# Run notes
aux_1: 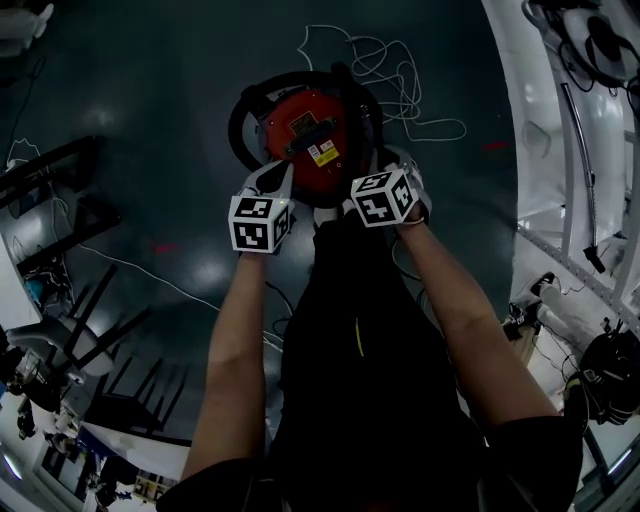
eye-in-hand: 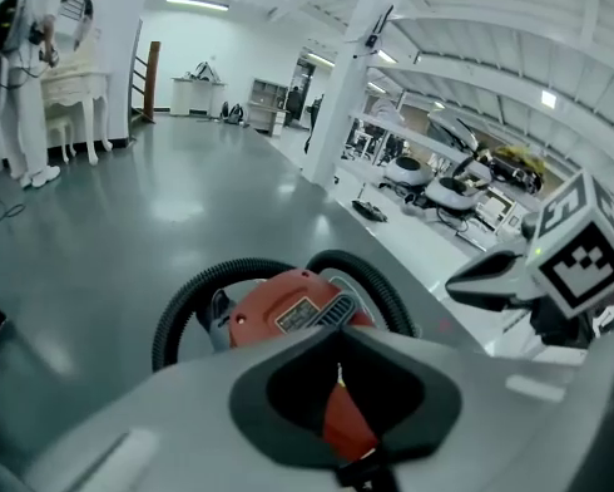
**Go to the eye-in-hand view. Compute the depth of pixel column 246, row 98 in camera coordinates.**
366.2cm.

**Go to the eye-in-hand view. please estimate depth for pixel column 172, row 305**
Maybe 24.2cm.

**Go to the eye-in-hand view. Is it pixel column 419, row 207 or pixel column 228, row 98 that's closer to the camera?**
Should be pixel column 419, row 207.

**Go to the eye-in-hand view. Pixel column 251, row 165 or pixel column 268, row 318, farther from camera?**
Farther: pixel column 251, row 165

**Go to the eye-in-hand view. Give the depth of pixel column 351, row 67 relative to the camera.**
It's roughly 106.4cm from the lens.

